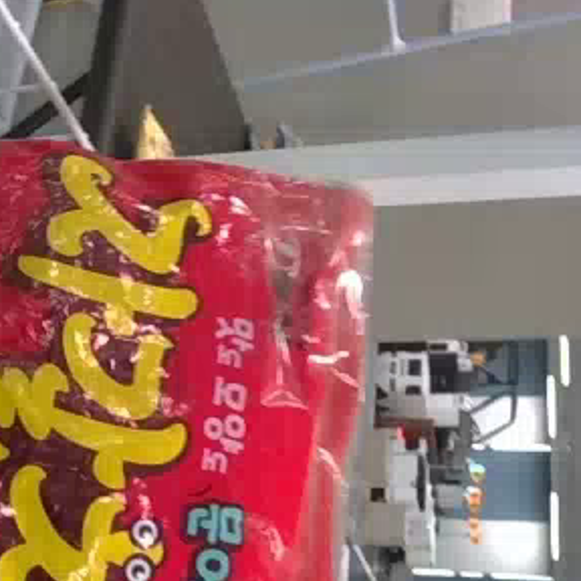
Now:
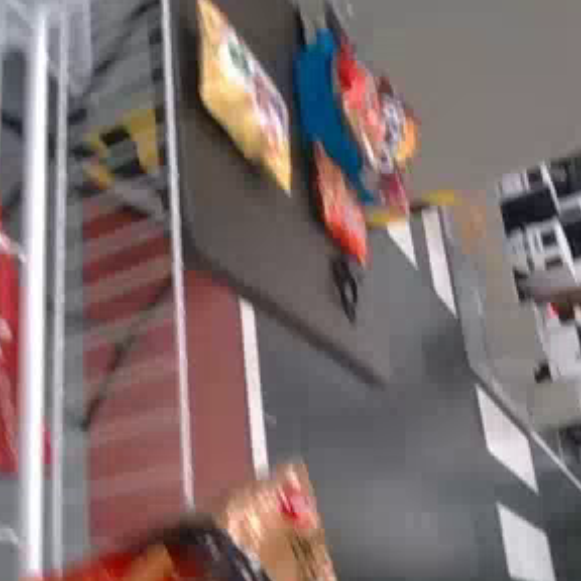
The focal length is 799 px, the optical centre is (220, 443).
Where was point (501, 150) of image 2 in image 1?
[402, 312]
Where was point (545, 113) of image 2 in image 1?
[452, 293]
